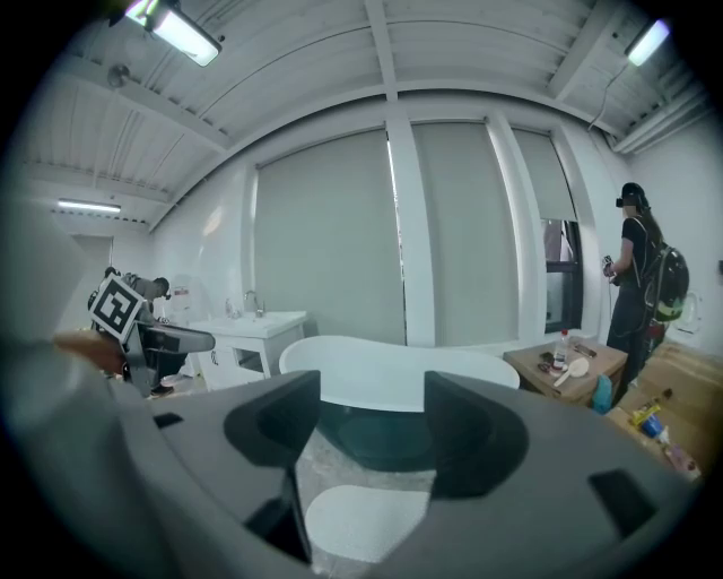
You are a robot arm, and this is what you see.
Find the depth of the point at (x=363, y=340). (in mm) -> 1255 millimetres
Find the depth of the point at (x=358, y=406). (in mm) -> 569 millimetres
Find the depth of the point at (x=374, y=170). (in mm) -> 1363 millimetres
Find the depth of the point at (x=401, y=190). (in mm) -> 1199 millimetres
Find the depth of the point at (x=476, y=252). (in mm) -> 1239 millimetres
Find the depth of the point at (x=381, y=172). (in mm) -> 1353 millimetres
